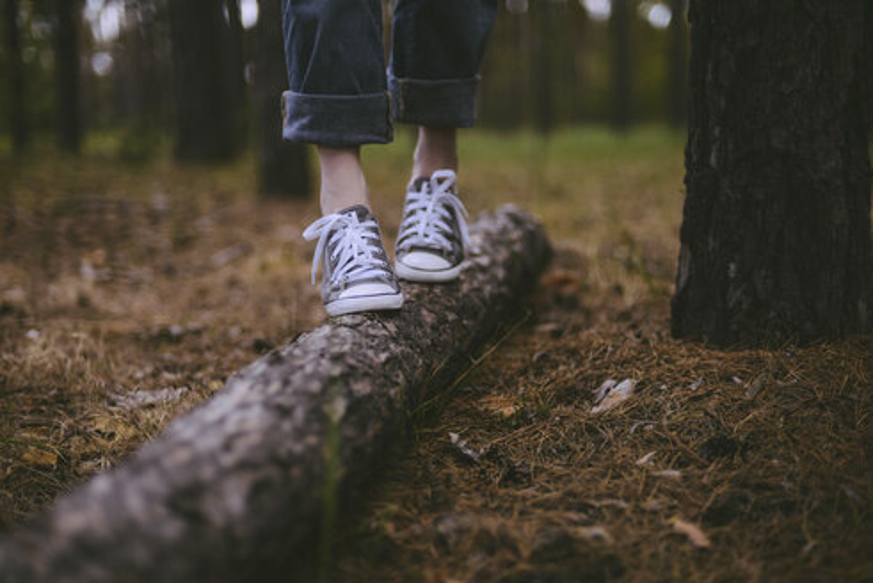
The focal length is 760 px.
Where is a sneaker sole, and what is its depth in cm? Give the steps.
Location: (365, 304)
Edge pixels: (326, 308), (402, 299)
Size in pixels = sqrt((402 - 326)^2 + (308 - 299)^2) = 77 px
Actual size: about 9.7 cm
Distance from the camera = focal length * actual size / size in pixels = 760 * 9.7 / 77 = 95.7 cm
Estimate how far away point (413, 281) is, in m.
1.105
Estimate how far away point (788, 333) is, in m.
1.001
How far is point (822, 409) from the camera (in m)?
0.880
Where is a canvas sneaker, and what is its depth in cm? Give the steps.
Location: (352, 263)
Edge pixels: (333, 214), (372, 310)
Size in pixels = sqrt((372 - 333)^2 + (310 - 214)^2) = 104 px
Actual size: about 13.5 cm
Distance from the camera = focal length * actual size / size in pixels = 760 * 13.5 / 104 = 98.7 cm
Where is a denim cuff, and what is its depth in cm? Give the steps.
Location: (336, 119)
Edge pixels: (283, 118), (390, 119)
Size in pixels = sqrt((390 - 283)^2 + (119 - 118)^2) = 107 px
Actual size: about 14.0 cm
Distance from the camera = focal length * actual size / size in pixels = 760 * 14.0 / 107 = 99.4 cm
